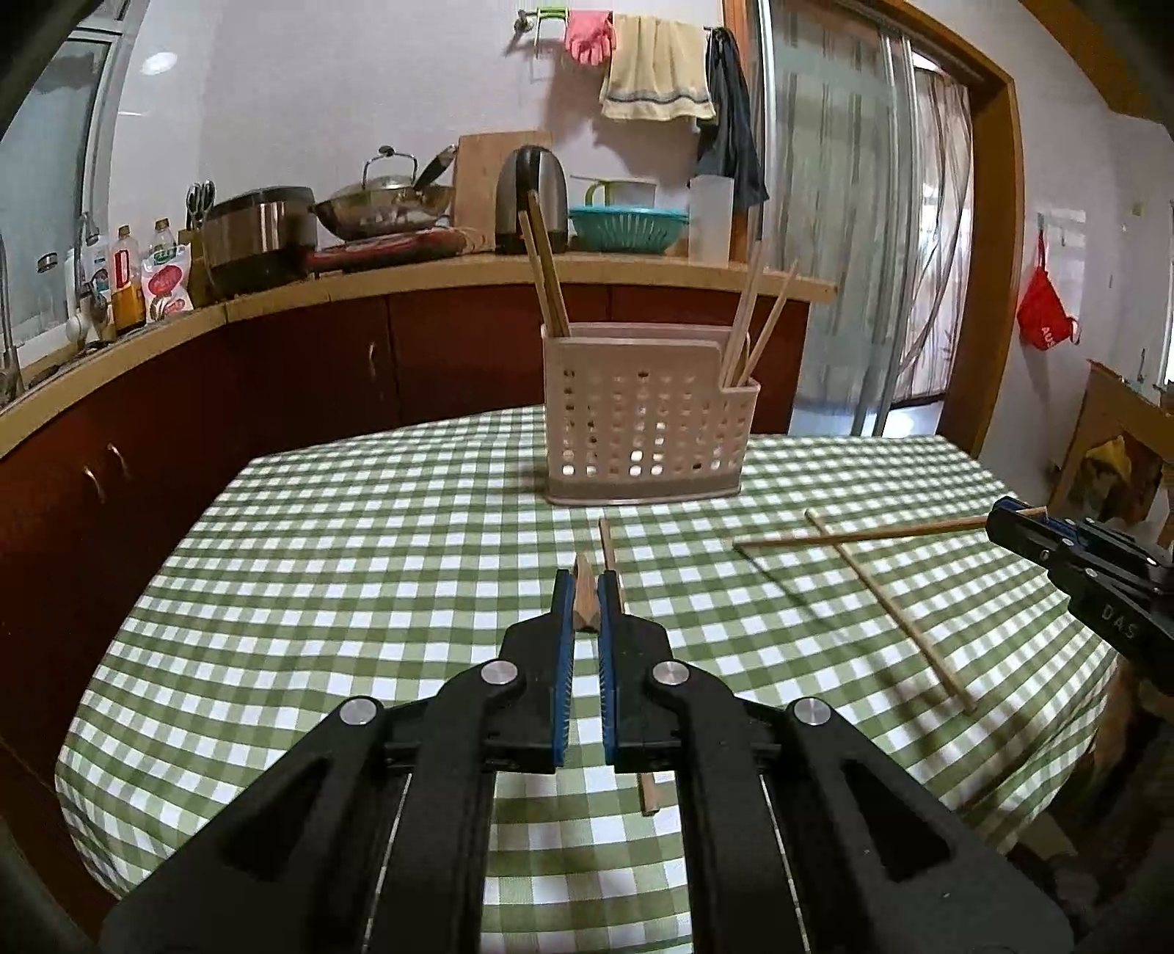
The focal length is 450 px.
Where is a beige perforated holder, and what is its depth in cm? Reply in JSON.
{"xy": [642, 425], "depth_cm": 36.7}
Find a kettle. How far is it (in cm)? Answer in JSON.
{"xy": [532, 166], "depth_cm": 68.8}
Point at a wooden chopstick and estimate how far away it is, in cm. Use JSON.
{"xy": [894, 610], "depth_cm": 26.8}
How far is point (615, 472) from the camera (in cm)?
38.7
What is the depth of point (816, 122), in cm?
114.0
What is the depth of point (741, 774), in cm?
5.1
